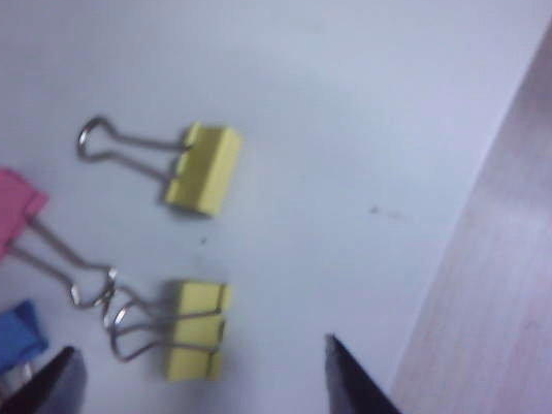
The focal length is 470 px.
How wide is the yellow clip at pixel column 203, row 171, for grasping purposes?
16mm
